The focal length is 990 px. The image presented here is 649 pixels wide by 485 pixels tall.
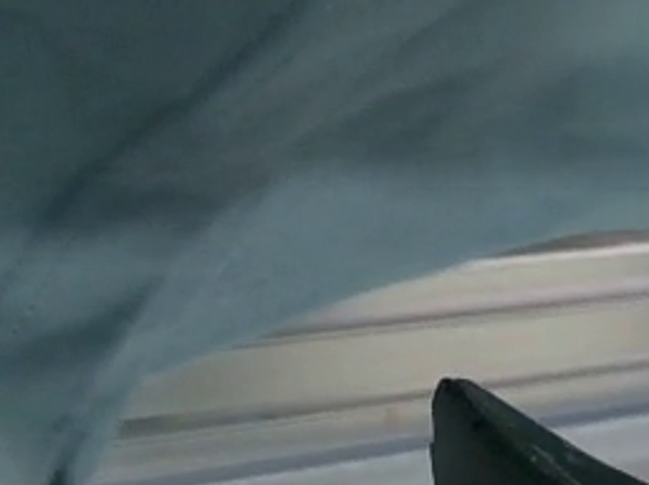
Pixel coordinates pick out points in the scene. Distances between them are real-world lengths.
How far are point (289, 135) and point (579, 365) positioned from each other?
0.124 metres

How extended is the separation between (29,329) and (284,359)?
0.059m

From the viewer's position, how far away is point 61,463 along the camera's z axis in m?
0.205

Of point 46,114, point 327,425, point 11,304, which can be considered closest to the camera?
point 46,114

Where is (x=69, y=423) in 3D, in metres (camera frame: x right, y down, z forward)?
(-0.053, 0.037, 0.198)

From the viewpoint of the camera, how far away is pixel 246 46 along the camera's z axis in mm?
149

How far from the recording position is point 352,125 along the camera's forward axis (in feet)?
0.560

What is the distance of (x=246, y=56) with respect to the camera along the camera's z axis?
15.0 centimetres

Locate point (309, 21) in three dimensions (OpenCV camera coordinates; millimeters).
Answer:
(-3, -33, 151)

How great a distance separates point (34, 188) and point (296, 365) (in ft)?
0.265

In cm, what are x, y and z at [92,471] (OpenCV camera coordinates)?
(-5.2, 5.1, 21.4)

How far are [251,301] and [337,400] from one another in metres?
0.047

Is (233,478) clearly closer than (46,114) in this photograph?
No

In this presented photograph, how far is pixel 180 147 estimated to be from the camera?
0.158 metres

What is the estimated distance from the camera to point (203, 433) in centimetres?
22.2

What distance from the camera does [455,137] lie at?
0.182 m

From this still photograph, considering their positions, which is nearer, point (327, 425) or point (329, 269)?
point (329, 269)

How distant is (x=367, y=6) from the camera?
0.505 feet

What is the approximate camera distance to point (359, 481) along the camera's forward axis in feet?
0.842

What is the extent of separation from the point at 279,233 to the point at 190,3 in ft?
0.181

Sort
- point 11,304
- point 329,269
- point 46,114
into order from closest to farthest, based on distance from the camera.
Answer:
point 46,114, point 11,304, point 329,269

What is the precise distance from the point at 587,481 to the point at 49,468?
0.439ft
